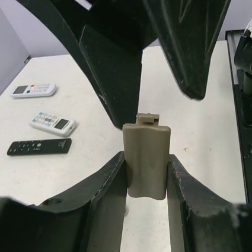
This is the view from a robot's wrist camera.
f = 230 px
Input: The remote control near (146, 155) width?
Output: 2.4 centimetres.
